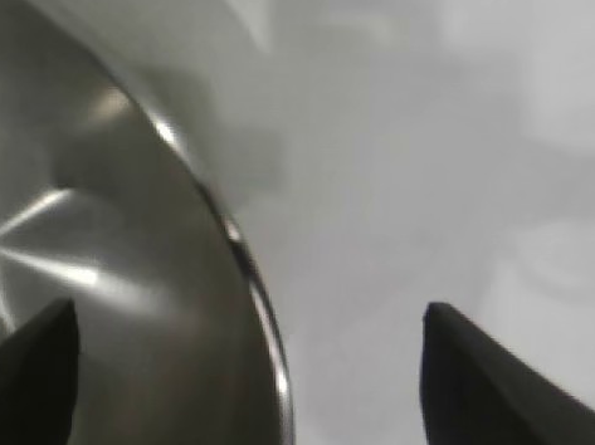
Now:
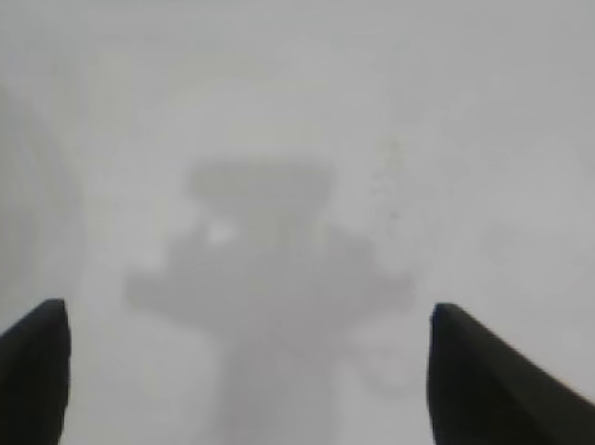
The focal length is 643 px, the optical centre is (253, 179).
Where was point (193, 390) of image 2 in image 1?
out of view
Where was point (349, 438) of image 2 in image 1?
out of view
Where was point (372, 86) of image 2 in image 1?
out of view
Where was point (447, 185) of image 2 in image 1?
out of view
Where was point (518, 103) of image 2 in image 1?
out of view
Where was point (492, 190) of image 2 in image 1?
out of view
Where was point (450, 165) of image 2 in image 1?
out of view
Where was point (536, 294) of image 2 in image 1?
out of view
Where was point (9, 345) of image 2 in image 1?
on the gripper
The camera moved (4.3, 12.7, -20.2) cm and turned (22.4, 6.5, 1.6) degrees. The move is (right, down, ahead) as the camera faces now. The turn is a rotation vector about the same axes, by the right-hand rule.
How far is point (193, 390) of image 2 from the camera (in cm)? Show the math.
Same point in image 1: out of view, so can't triangulate
Depth by eye: about 40.3 cm
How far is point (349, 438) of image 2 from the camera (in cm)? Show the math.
Same point in image 1: out of view, so can't triangulate
Depth by eye: about 39.9 cm
